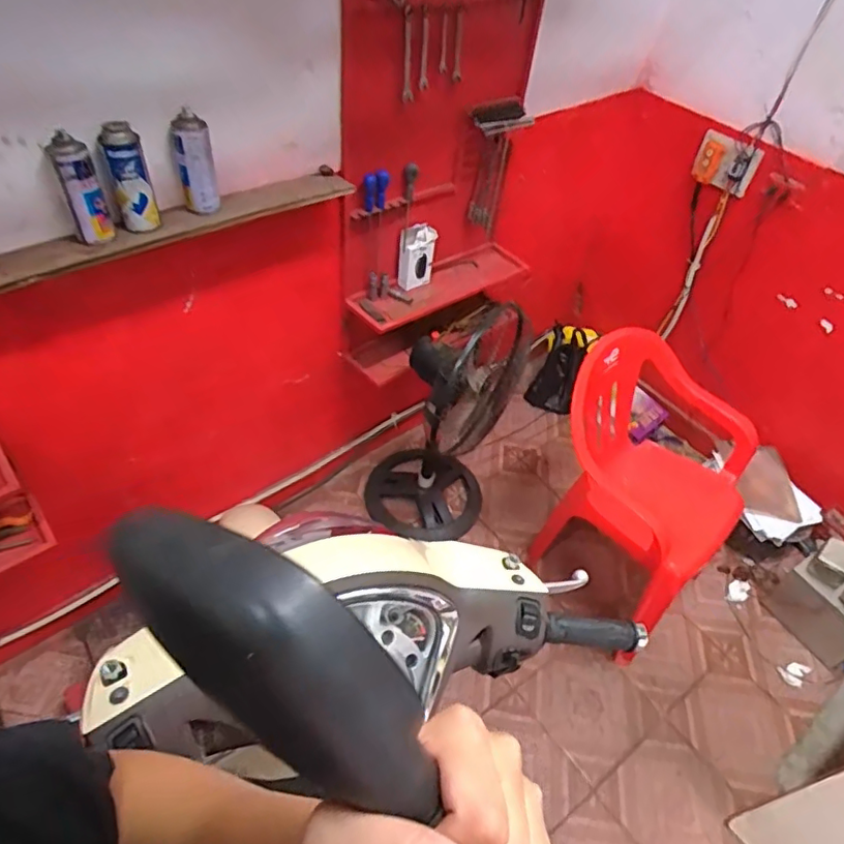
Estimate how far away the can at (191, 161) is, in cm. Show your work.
Edge pixels: (183, 106), (203, 215)
Real size ≈ 20.0 cm
Apparent size = √((203 - 183)² + (215 - 106)²) = 111 px
Focal length ≈ 590 px
Depth = focal length · real size / apparent size = 590 · 20.0 / 111 = 106.3 cm
